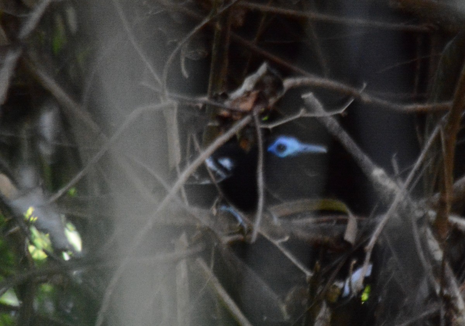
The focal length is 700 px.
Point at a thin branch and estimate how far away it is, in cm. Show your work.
Pixel: (361, 95)
Edge pixels: (286, 79), (449, 108)
Size in pixels = √((449 − 286)² + (108 − 79)²) = 166 px
Actual size ≈ 12.1 cm
Distance = focal length × actual size ÷ size in pixels = 700 × 12.1 ÷ 166 = 51.0 cm
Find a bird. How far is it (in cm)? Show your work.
Pixel: (245, 167)
Edge pixels: (199, 183), (322, 145)
Size in pixels = √((322 − 199)² + (183 − 145)²) = 129 px
Actual size ≈ 9.6 cm
Distance = focal length × actual size ÷ size in pixels = 700 × 9.6 ÷ 129 = 52.1 cm
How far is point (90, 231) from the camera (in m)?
0.521
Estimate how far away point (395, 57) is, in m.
0.600
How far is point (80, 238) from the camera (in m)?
0.532
